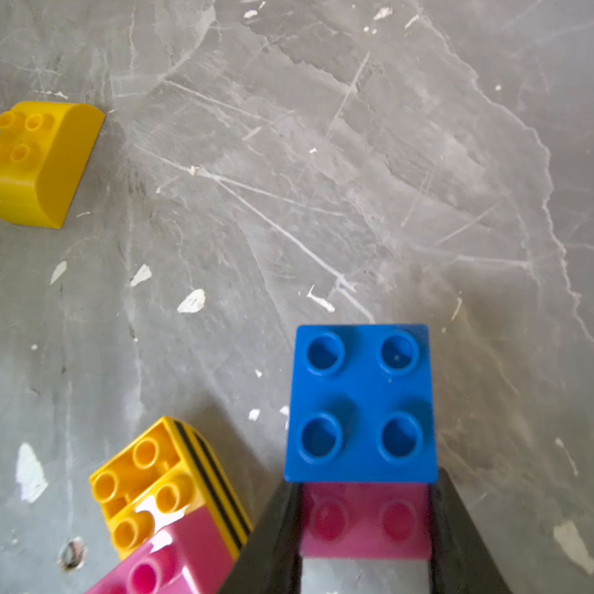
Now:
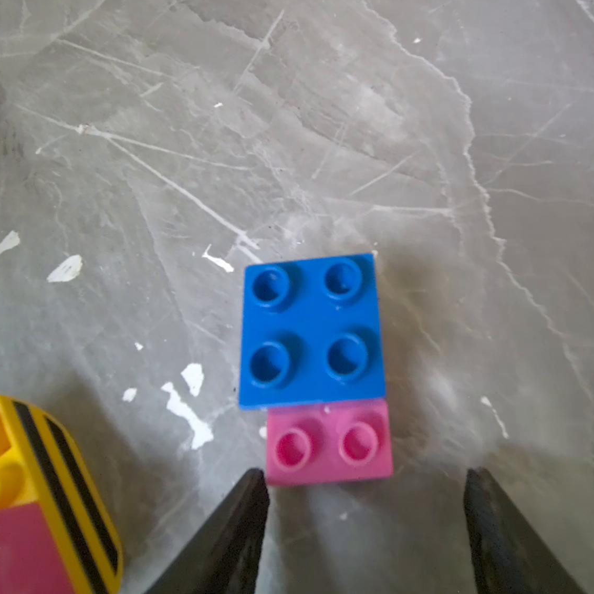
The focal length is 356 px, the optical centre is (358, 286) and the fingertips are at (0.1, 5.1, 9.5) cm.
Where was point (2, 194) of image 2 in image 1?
[132, 230]
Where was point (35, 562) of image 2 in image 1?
[214, 552]
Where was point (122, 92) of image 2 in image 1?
[226, 135]
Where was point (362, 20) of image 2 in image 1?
[444, 65]
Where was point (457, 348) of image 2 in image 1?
[533, 393]
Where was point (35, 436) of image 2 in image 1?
[192, 451]
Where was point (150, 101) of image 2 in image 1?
[251, 144]
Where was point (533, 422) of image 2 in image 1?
out of view
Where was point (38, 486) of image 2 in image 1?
[203, 492]
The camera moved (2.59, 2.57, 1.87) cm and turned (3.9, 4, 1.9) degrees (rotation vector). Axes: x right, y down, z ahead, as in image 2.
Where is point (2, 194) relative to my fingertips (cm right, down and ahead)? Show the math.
Match in image 1: (132, 230)
Lens distortion: small
With the camera's turn undone = (132, 230) rotated by (-3.9, -4, -1.9) degrees = (96, 261)
Parallax in x = 96 − 2 = 94 px
Pixels from centre = 96 − 358 = -262 px
Depth = (focal length × move right − pixels from centre × move ahead) / parallax = (356 × 2.59 − (-262) × 1.87) / 94 = (922.04 − (-489.94)) / 94 = 1411.98 / 94 = 15.0 cm
Right of the camera ≈ -15.1 cm
Down from the camera ≈ -3.6 cm
From the fingertips = (right, down, depth) − fingertips = (-15.1, -3.6, 15.0) − (0.1, 5.1, 9.5) = (-15.2, -8.7, 5.5) cm
Between the fingers? no
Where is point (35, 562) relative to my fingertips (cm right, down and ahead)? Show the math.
Match in image 1: (214, 552)
Lens distortion: small
With the camera's turn undone = (214, 552) rotated by (-3.9, -4, -1.9) degrees = (185, 607)
Parallax in x = 185 − 35 = 150 px
Pixels from centre = 185 − 358 = -173 px
Depth = (focal length × move right − pixels from centre × move ahead) / parallax = (356 × 2.59 − (-173) × 1.87) / 150 = (922.04 − (-323.51)) / 150 = 1245.55 / 150 = 8.3 cm
Right of the camera ≈ -7.6 cm
Down from the camera ≈ 6.0 cm
From the fingertips = (right, down, depth) − fingertips = (-7.6, 6.0, 8.3) − (0.1, 5.1, 9.5) = (-7.7, 0.9, -1.2) cm
Between the fingers? no
